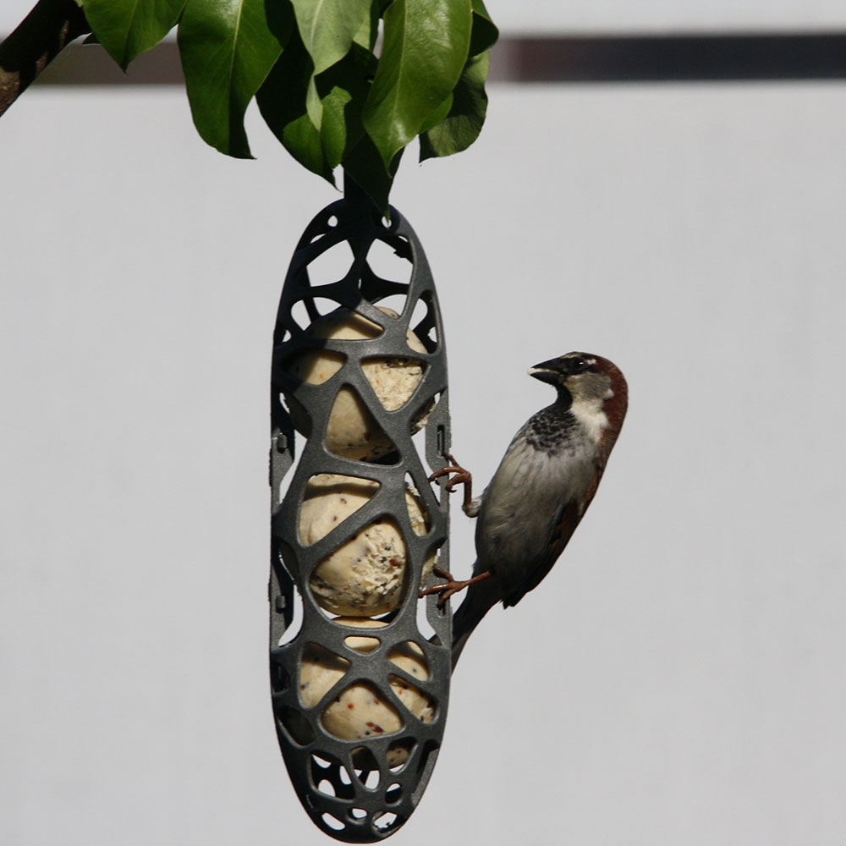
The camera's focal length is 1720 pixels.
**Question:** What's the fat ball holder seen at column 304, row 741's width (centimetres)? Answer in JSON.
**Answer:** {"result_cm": 7.0}

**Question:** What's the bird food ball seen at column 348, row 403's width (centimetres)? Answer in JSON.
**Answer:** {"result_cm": 6.0}

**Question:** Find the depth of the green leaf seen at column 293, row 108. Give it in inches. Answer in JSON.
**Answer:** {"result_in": 24.5}

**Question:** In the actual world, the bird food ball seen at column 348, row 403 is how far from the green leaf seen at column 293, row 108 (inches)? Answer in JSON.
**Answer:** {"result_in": 4.9}

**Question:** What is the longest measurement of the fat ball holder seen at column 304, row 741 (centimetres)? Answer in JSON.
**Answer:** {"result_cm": 26.6}

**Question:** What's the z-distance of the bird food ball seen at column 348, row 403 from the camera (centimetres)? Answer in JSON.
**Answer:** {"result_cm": 68.7}

